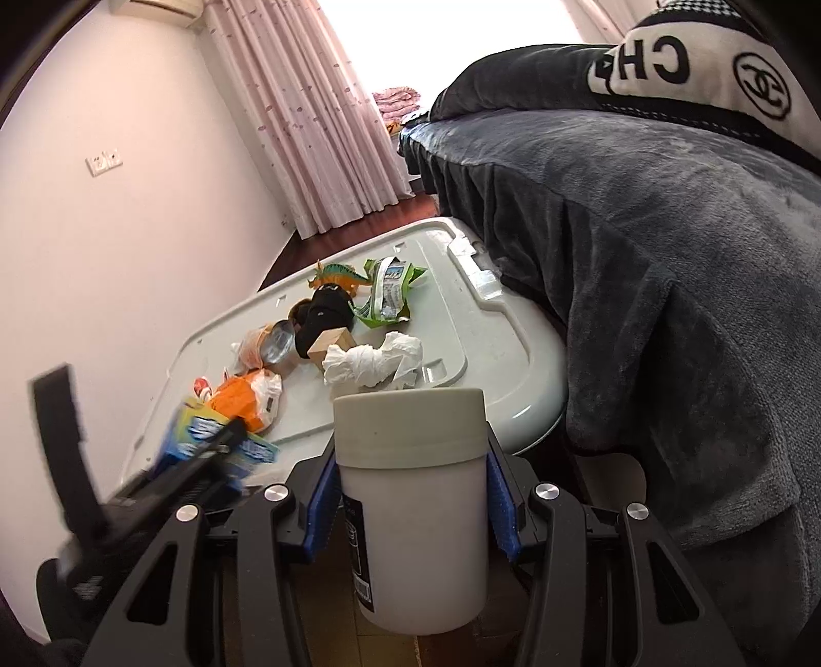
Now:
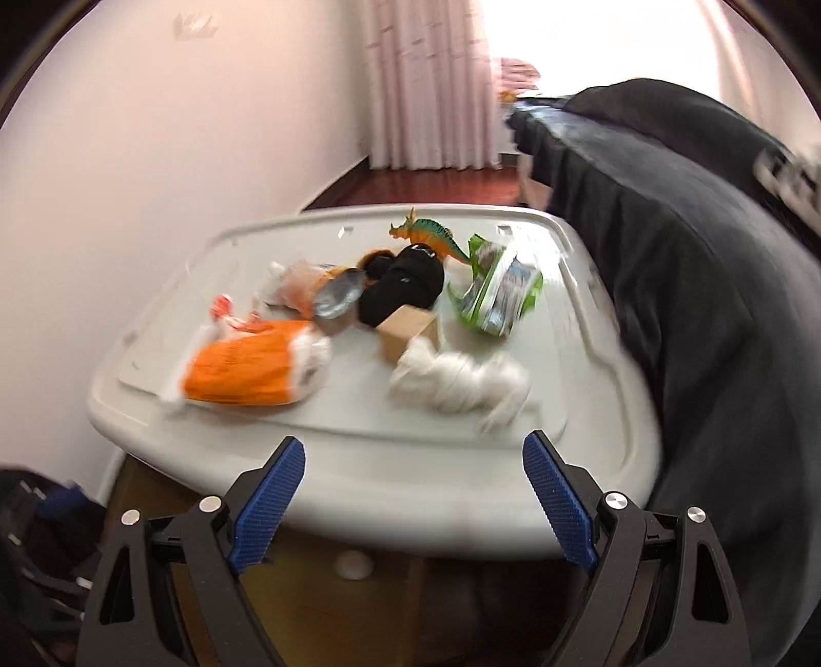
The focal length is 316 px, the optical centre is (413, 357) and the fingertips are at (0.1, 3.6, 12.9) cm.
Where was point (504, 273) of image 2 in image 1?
[383, 276]
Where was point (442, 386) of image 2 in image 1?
[354, 368]
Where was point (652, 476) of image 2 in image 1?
[558, 371]
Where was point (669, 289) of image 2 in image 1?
[521, 224]
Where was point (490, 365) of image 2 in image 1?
[386, 342]
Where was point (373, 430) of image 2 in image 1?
[325, 423]
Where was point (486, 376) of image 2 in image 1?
[384, 350]
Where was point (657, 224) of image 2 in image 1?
[487, 180]
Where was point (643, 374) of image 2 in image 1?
[533, 303]
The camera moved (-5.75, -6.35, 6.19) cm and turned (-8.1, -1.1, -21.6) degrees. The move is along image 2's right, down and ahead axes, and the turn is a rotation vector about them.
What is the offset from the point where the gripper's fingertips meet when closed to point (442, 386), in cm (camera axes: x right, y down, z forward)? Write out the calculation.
Match in image 1: (354, 368)
Lens distortion: small
Without the rotation = (354, 368) rotated by (8.1, 1.1, 21.6) degrees = (368, 303)
Shift in y = 303 - 386 = -83 px
Pixels from centre = 303 - 357 = -54 px
Depth = (focal length * move down - pixels from centre * move ahead) / shift = (316 * (-6.35) - (-54) * 6.19) / (-83) = (-2006.6 - (-334.26)) / (-83) = -1672.34 / (-83) = 20.1 cm
Right of the camera = (x - centre x) * depth / focal length = (442 - 413) * 20.1 / 316 = 1.8 cm
Down from the camera = (y - centre y) * depth / focal length = (386 - 357) * 20.1 / 316 = 1.8 cm
From the fingertips = (right, down, depth) - fingertips = (1.8, 1.8, 20.1) - (0.1, 3.6, 12.9) = (1.7, -1.8, 7.2) cm
Between the fingers? no
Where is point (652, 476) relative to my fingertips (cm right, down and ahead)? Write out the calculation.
Match in image 1: (558, 371)
Lens distortion: too large to triangulate
Depth ≈ 16.1 cm
Right of the camera ≈ 16.6 cm
Down from the camera ≈ 8.3 cm
From the fingertips = (right, down, depth) - fingertips = (16.6, 8.3, 16.1) - (0.1, 3.6, 12.9) = (16.5, 4.7, 3.2) cm
Between the fingers? no
